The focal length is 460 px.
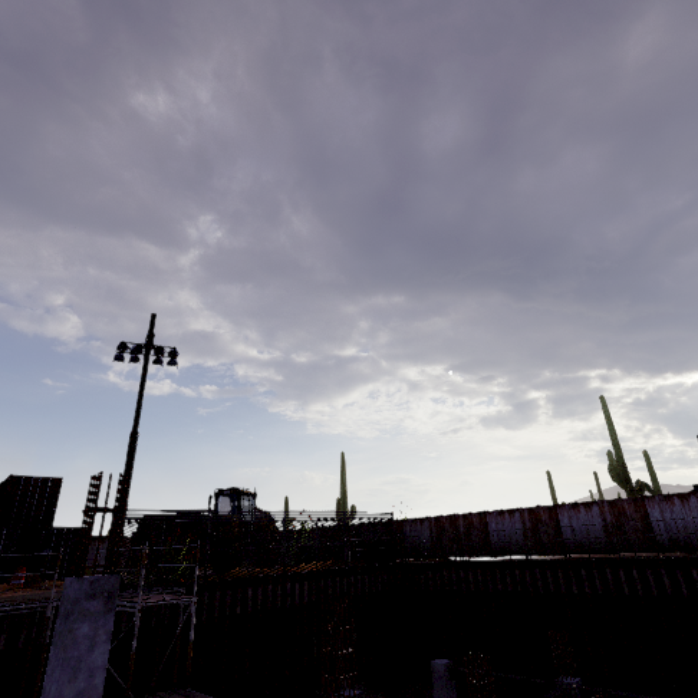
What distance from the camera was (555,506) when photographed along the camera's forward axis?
23553 mm

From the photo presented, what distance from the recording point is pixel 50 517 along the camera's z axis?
25477 millimetres

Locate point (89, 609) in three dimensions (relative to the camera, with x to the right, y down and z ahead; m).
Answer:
(-3.71, 3.71, 6.98)

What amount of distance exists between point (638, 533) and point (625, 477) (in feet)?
40.2

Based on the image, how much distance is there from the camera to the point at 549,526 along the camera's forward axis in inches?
927

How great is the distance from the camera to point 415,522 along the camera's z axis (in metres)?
29.4

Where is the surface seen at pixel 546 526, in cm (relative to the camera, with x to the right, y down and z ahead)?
(995, 877, 2366)

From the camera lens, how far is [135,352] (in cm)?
2144

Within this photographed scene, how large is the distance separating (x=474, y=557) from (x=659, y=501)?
11071 mm

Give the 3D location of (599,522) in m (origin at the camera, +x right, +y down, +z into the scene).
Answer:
(11.74, 7.97, 21.97)

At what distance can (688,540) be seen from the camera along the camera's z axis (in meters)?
19.4

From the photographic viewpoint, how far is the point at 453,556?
27.0 m

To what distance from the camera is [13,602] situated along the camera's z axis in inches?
556

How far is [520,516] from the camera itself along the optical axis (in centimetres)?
2471

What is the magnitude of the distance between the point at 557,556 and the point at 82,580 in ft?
76.2
